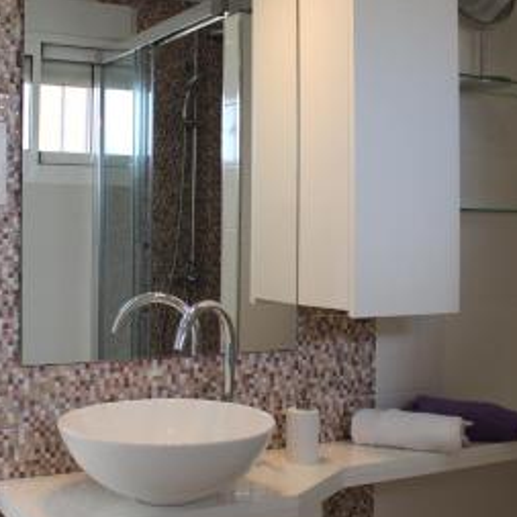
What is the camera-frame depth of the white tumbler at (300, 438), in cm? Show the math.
Edge pixels: (303, 408), (301, 463)
True span across the view ≈ 13.1 cm
Span in pixels = √((303 - 301)² + (463 - 408)²) = 55 px
Focal length ≈ 820 px
Distance from the camera = focal length · true span / span in pixels = 820 · 13.1 / 55 = 195.3 cm
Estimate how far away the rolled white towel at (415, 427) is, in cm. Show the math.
Edge pixels: (350, 425), (466, 436)
True span across the view ≈ 29.0 cm
Span in pixels = √((466 - 350)² + (436 - 425)²) = 117 px
Distance from the camera = focal length · true span / span in pixels = 820 · 29.0 / 117 = 203.2 cm
